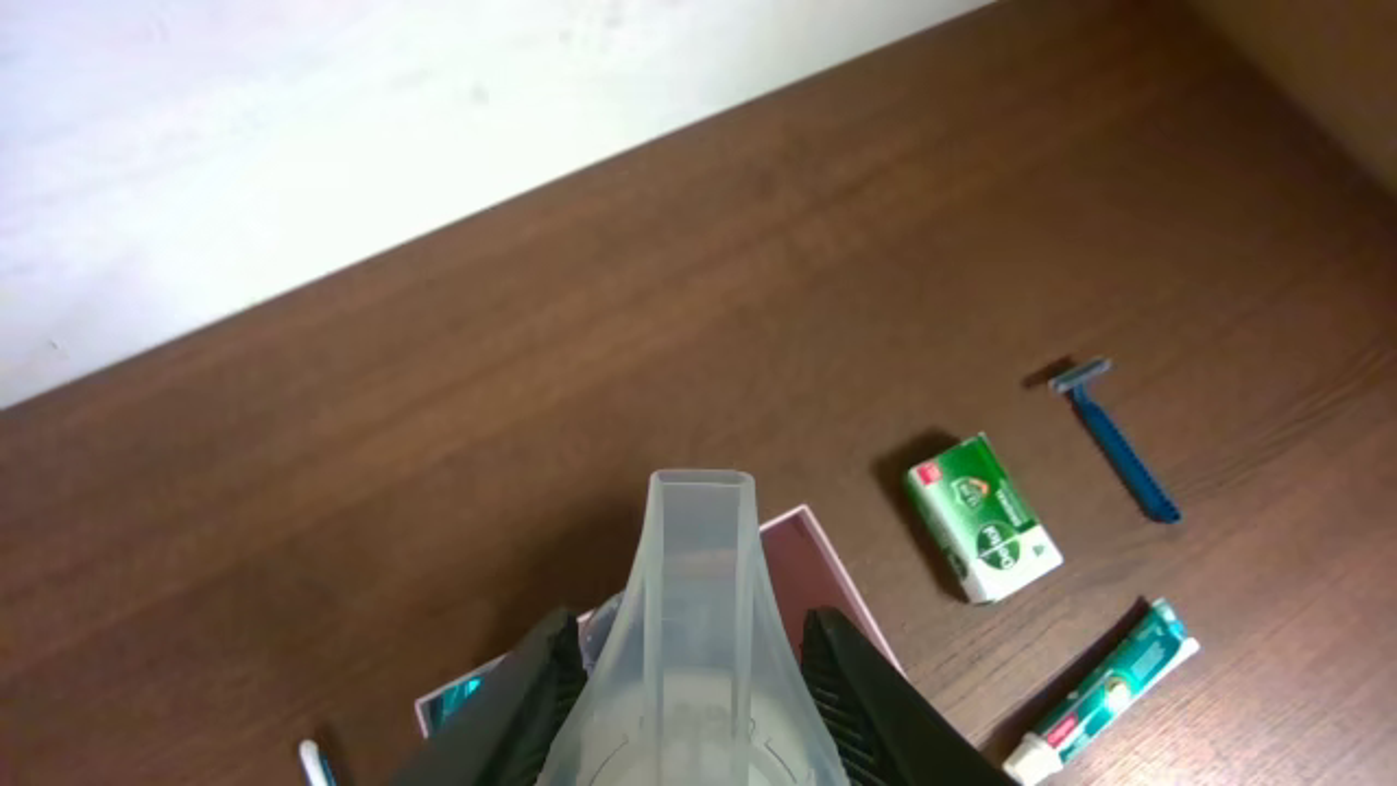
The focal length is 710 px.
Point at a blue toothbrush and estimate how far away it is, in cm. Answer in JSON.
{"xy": [1070, 383], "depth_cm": 47.0}
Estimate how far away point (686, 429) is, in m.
0.444
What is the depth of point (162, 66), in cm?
29.9
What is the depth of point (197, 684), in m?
0.365
